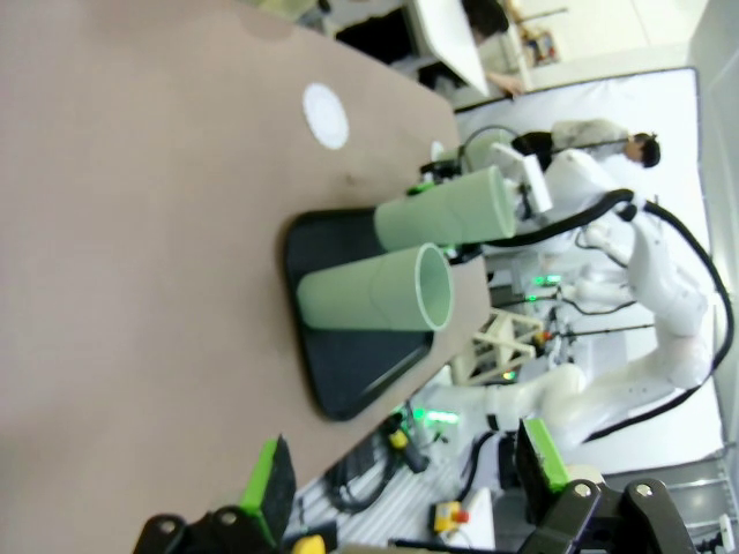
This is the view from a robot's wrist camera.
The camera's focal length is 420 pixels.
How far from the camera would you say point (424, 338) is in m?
I'd estimate 0.74 m.

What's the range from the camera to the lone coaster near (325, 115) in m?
Somewhere near 0.56 m.

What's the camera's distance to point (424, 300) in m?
The depth is 0.46 m.

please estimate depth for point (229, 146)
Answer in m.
The depth is 0.41 m.

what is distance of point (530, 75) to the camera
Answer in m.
That's 3.01 m.

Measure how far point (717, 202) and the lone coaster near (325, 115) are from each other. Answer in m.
roughly 4.20 m

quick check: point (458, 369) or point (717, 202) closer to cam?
Point (458, 369), it seems.

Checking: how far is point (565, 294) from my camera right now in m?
2.17 m or so.

